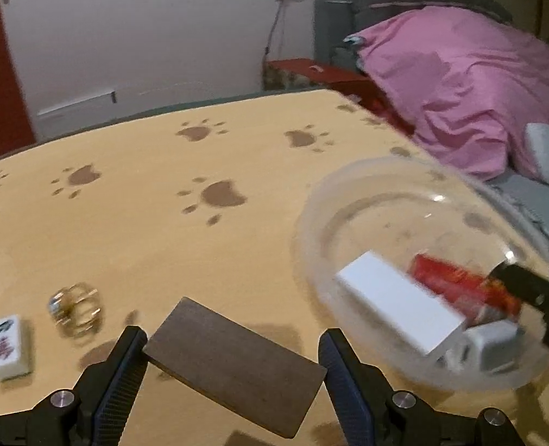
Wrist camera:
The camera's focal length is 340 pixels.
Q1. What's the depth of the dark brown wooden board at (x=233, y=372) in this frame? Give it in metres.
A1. It's 0.101 m away.

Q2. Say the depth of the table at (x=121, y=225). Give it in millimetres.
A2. That's 267 mm.

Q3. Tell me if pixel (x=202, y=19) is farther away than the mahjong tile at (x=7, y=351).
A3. yes

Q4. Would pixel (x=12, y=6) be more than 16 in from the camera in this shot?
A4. yes

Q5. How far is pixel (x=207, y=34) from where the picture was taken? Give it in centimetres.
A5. Roughly 143.9 cm from the viewpoint.

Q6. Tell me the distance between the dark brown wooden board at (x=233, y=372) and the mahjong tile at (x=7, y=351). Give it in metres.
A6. About 0.162 m, straight-line.

